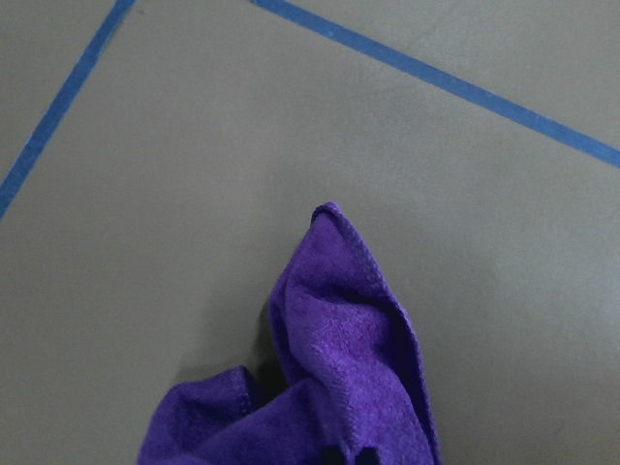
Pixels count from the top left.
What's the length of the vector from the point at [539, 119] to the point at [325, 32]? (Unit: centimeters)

12.9 centimeters

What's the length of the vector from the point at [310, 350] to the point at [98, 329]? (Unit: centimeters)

11.4 centimeters

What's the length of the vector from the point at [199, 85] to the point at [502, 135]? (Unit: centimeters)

16.8 centimeters

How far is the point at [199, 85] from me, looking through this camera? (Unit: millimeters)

242 millimeters

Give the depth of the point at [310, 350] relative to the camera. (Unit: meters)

0.172 meters

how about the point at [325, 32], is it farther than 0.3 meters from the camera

nope

